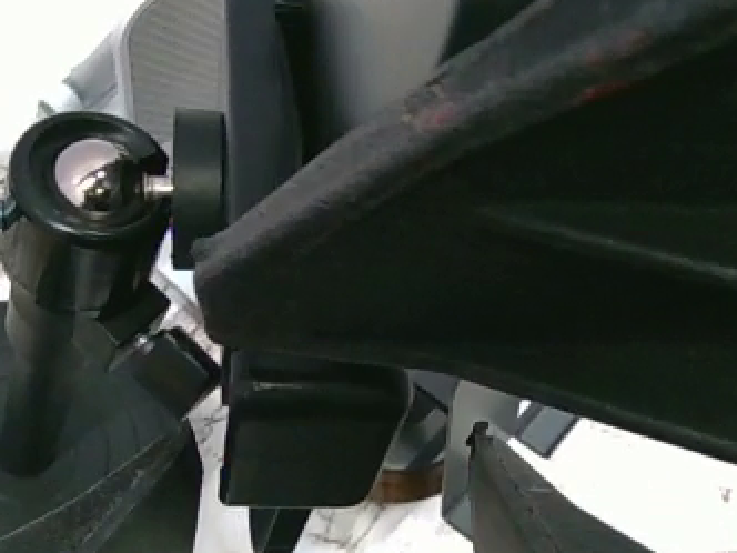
The estimated depth of the surface at (x=283, y=387) from the camera is 109 millimetres.
From the lens, the surface at (x=598, y=260) is about 82 millimetres away.
The surface at (x=278, y=503) sits 125 millimetres from the camera.
For the surface at (x=729, y=78) versus the surface at (x=487, y=289), the deeper object is the surface at (x=487, y=289).
